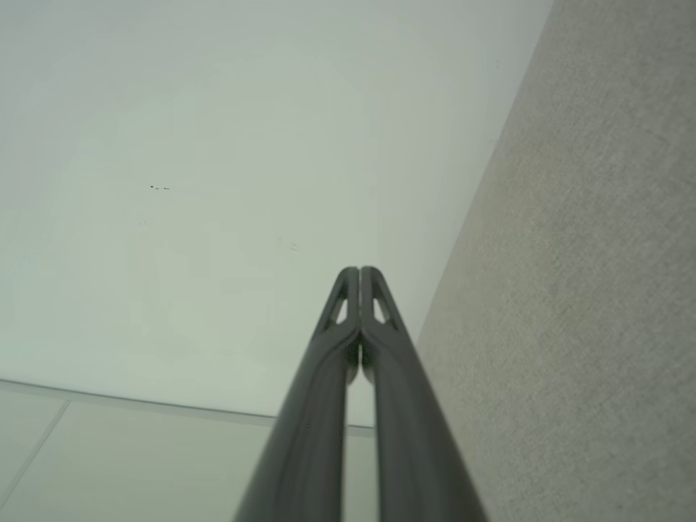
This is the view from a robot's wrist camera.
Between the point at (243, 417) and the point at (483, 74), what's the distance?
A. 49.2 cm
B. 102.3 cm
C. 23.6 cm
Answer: B
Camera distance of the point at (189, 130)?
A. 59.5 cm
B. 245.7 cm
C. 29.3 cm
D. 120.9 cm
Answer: A
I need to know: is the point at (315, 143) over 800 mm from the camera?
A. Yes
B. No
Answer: B
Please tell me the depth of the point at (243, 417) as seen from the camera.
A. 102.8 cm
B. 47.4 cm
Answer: A
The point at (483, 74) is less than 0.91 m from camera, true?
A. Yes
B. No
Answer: A
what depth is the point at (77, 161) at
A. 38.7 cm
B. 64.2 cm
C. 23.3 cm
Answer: B
